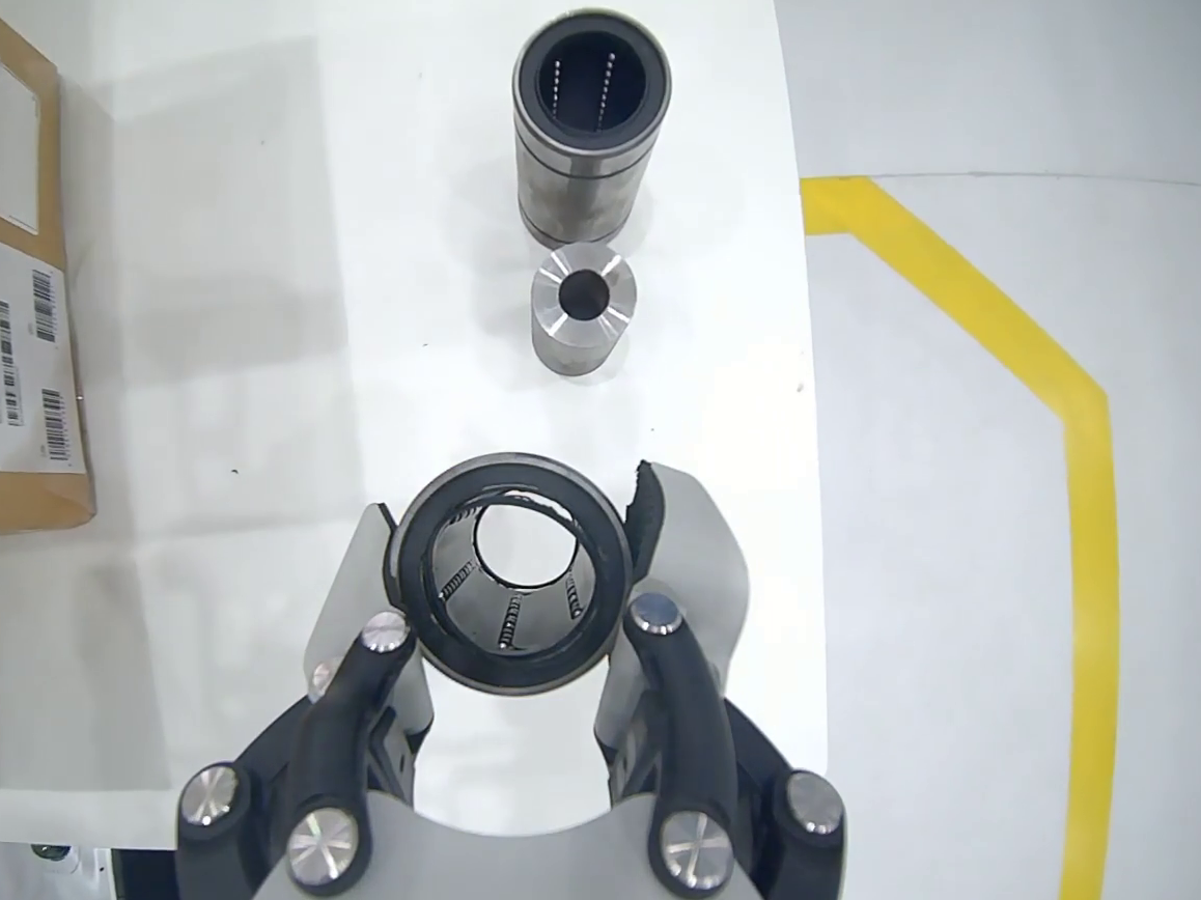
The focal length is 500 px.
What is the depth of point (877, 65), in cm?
76.9
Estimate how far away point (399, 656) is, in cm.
8.8
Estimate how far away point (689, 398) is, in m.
0.222
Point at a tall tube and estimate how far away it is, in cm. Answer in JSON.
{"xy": [590, 136], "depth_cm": 15.2}
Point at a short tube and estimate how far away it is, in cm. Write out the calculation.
Position in the image: (578, 317)
Edges: (531, 309), (634, 309)
Size in pixels = 634 - 531 = 103 px
True size ≈ 3.6 cm
Distance = focal length × true size / size in pixels = 500 × 3.6 / 103 = 17.5 cm
